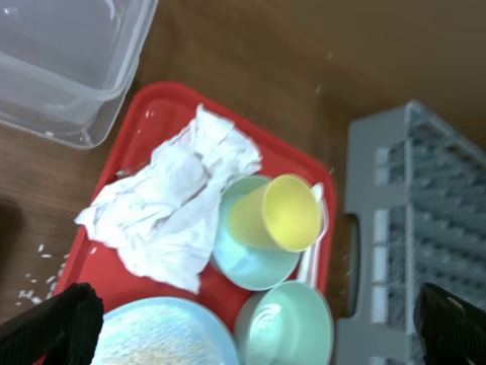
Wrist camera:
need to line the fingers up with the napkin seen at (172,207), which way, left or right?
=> I'm going with left.
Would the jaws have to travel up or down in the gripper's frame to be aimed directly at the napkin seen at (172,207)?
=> It's down.
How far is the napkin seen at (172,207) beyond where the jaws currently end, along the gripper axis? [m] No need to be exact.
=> I'd say 0.22m.
